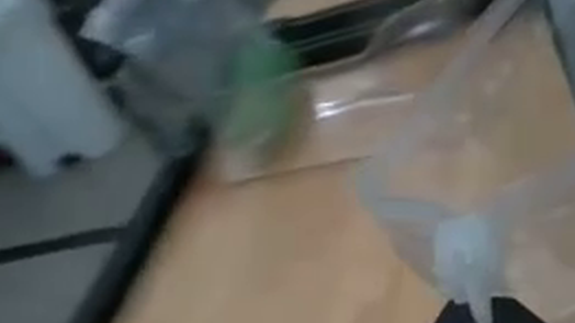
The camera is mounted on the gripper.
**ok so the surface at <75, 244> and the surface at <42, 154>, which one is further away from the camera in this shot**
the surface at <42, 154>

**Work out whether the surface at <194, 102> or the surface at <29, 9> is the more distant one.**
the surface at <29, 9>

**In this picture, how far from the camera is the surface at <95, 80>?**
2.73 meters

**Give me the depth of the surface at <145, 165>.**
2.46 meters

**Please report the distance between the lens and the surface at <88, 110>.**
2.64 meters

